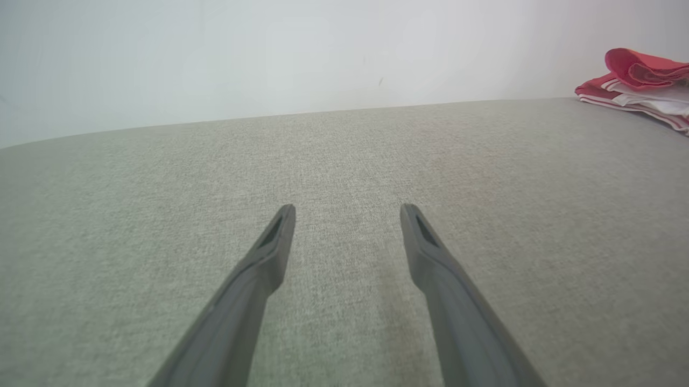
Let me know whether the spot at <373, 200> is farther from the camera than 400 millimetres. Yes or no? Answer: no
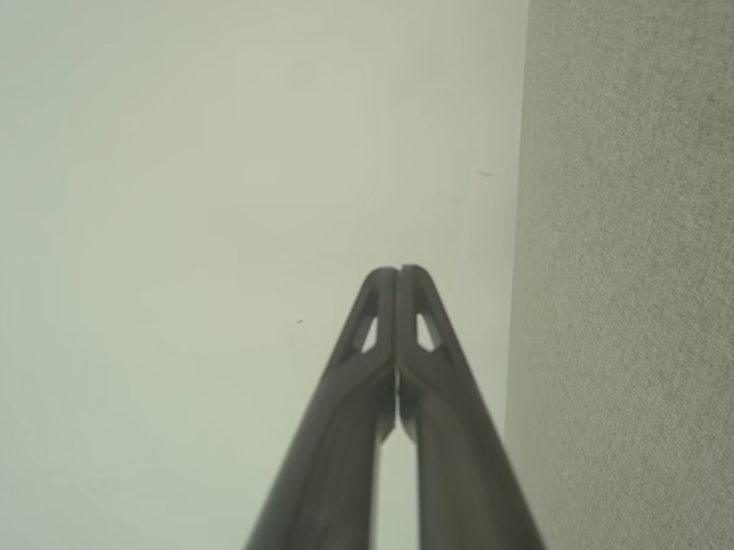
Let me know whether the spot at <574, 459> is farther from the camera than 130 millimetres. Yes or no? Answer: yes
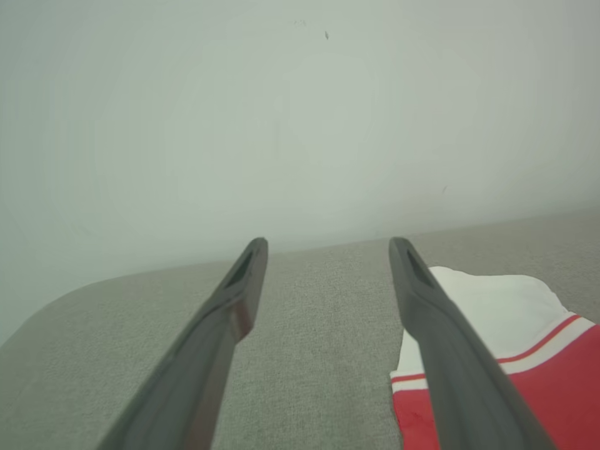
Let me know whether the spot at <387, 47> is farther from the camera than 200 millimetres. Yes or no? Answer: yes
